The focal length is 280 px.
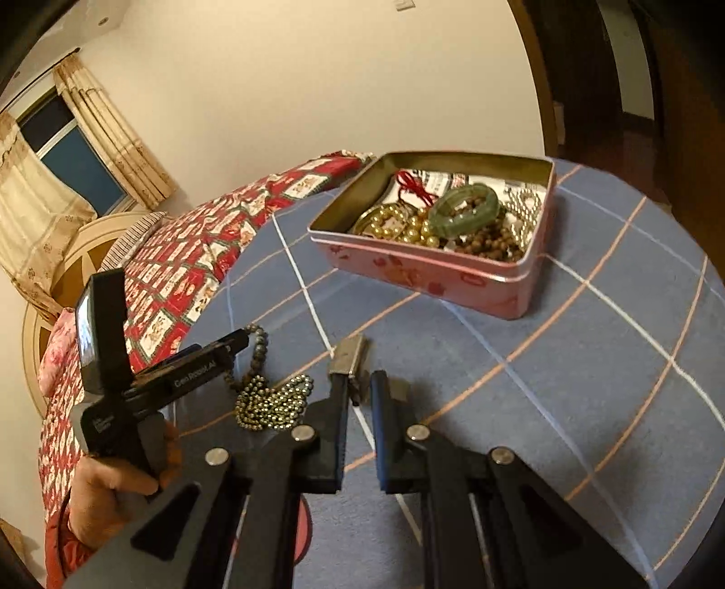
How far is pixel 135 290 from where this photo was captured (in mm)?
686

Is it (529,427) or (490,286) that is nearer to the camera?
(529,427)

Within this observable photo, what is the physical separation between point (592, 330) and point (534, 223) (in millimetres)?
105

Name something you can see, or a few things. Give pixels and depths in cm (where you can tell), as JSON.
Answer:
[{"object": "open pink tin box", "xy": [434, 272], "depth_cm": 17.7}, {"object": "small silvery metal clip", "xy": [349, 356]}]

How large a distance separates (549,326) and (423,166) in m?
0.23

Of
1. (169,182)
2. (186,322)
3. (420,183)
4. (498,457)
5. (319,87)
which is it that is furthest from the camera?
(169,182)

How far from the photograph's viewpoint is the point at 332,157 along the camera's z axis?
597 mm

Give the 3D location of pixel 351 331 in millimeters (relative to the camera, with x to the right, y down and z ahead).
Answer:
(-2, 18, 215)

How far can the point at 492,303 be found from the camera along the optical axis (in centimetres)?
16.1

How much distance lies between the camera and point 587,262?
15.3 centimetres

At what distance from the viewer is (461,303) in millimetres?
186

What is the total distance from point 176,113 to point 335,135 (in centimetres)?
150.0

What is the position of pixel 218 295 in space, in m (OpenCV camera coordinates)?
(-0.177, -0.018, 0.330)

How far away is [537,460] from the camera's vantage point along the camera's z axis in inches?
4.09

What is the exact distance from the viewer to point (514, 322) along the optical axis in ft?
0.52

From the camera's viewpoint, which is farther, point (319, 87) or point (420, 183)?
point (319, 87)

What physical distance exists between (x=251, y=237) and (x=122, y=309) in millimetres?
317

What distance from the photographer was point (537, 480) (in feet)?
0.16
